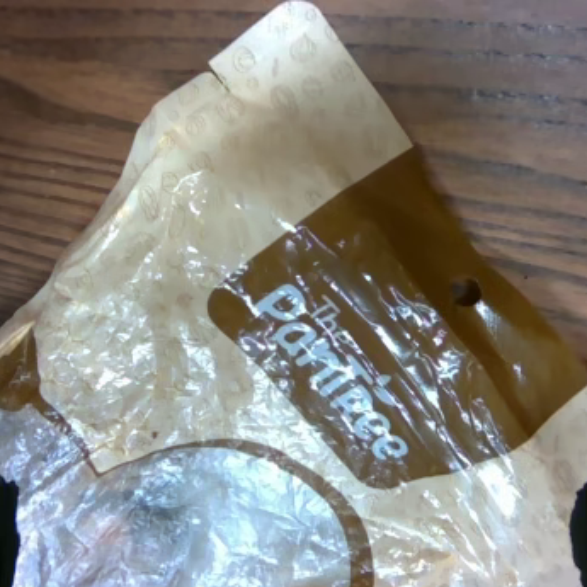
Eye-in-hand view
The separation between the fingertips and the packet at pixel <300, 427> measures 4.5 centimetres.
